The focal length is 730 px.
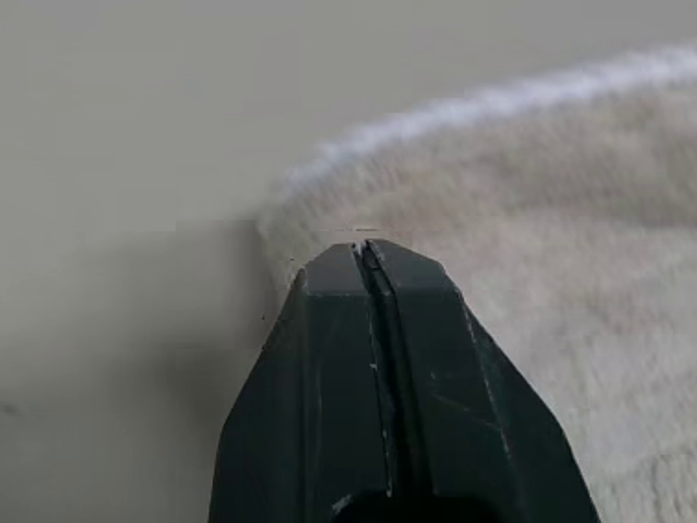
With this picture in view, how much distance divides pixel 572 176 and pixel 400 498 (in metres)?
0.115

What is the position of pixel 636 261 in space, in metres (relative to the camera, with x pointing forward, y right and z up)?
(0.168, 0.064, 0.000)

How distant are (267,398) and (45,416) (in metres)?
0.100

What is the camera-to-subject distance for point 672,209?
0.171 m

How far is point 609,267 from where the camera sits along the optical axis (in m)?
0.165

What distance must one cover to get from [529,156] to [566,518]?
0.105 m

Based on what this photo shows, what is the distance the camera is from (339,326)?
7.3cm

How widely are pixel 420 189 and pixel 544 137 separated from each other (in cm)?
2.9

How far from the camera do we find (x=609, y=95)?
154 millimetres

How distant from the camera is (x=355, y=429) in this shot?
0.209 ft

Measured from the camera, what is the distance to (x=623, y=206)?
0.168 m

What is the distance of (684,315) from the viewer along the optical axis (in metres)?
0.165

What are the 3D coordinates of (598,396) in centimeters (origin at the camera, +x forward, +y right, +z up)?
(14.8, 4.8, -2.6)

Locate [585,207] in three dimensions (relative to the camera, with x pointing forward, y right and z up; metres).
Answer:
(0.165, 0.052, 0.012)

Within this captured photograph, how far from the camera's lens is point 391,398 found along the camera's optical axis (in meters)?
0.068

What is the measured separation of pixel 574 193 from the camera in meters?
0.163

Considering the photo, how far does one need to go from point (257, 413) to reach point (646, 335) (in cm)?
11.6

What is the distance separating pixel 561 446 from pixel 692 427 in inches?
3.87
